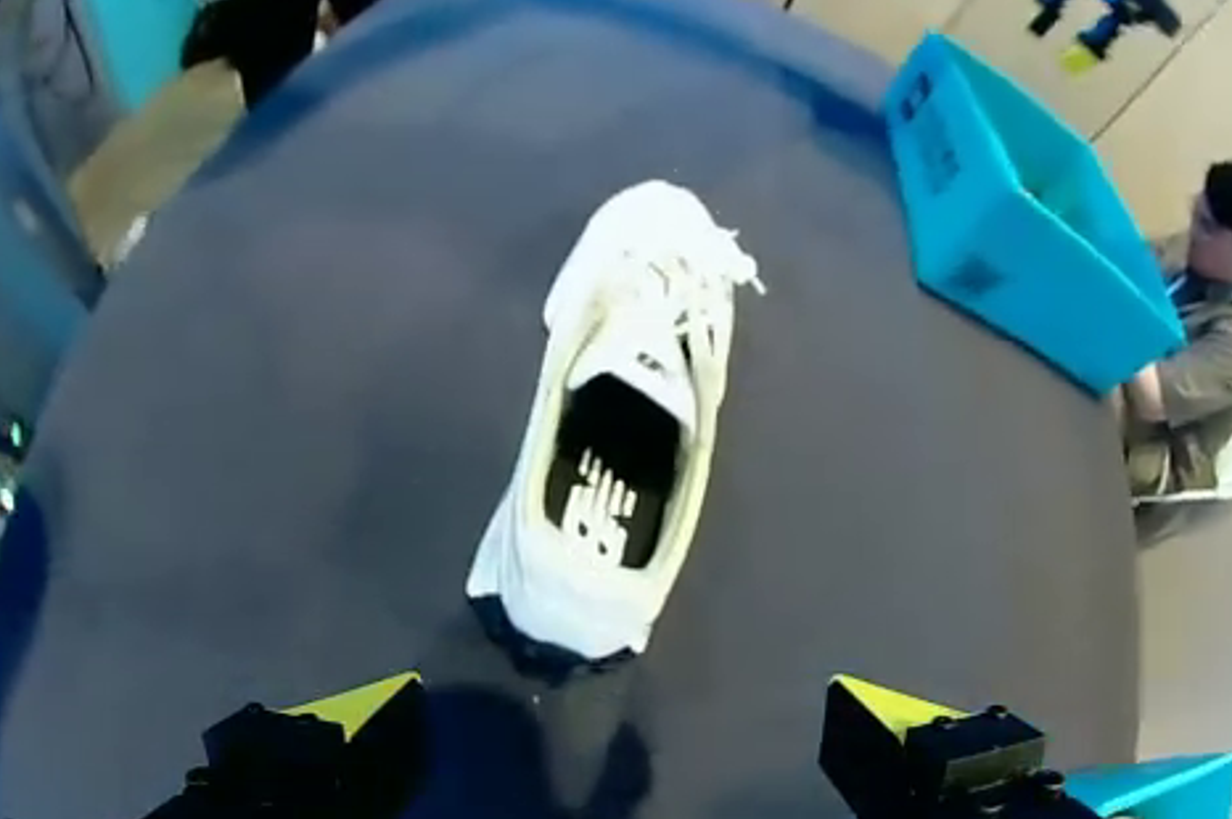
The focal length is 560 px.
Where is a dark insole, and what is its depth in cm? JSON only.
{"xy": [609, 426], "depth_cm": 22.4}
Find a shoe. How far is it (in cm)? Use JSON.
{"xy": [598, 585], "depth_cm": 18.7}
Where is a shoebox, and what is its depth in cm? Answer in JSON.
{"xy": [1021, 228], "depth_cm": 32.7}
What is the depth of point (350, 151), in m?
0.35
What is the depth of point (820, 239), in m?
0.41
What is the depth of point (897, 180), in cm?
48.4
